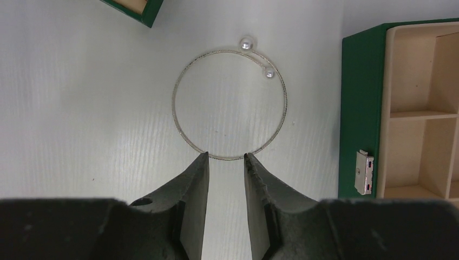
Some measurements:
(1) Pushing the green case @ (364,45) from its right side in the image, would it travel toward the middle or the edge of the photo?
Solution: the middle
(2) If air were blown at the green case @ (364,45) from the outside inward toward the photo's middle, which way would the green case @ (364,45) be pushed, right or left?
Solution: left
